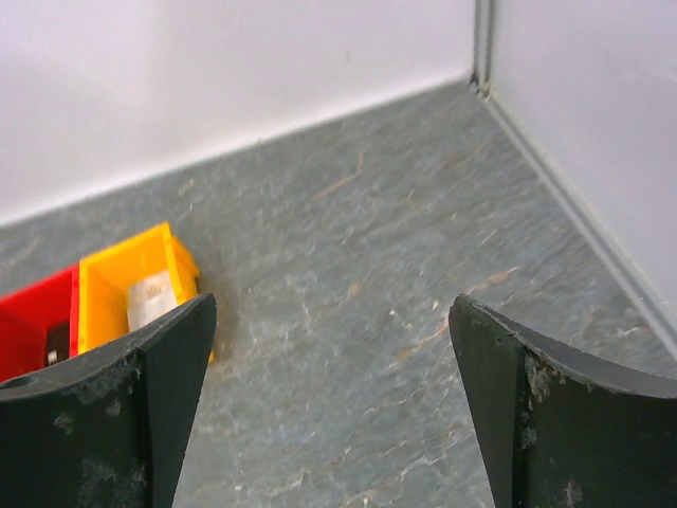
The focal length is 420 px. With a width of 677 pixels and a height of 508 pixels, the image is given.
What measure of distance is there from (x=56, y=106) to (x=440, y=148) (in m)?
0.582

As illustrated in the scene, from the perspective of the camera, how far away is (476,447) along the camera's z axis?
368 millimetres

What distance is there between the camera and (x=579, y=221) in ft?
1.565

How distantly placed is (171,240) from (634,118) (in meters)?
0.512

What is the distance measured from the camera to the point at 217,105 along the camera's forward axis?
67.1 cm

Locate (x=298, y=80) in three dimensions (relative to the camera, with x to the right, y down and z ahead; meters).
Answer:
(-0.061, -0.281, 0.666)

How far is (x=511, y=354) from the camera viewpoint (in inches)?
3.89

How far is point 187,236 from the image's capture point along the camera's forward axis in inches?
23.94

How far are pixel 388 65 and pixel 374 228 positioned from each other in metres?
0.308

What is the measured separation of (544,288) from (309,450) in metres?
0.294

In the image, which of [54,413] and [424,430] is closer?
[54,413]

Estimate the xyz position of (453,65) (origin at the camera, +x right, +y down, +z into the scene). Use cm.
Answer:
(19.6, -32.0, 69.2)

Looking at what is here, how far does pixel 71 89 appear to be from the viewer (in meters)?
0.610

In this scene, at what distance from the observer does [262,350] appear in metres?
0.472

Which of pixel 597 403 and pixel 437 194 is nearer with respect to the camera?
pixel 597 403

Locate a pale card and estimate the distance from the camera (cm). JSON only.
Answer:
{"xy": [152, 296], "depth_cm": 53.6}

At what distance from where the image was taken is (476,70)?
0.691m
